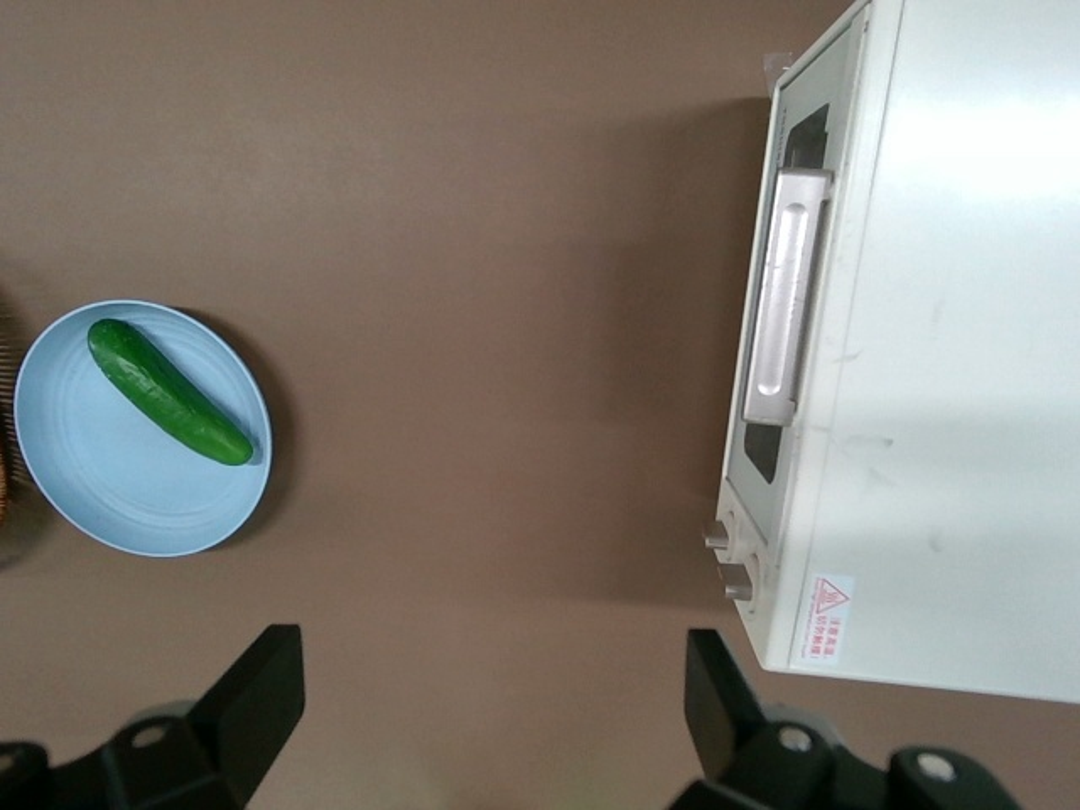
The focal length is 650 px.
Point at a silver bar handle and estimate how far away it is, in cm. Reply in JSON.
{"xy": [800, 194], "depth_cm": 32.6}
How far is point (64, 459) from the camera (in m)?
0.570
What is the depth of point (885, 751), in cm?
59.6
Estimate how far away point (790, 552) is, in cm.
35.2
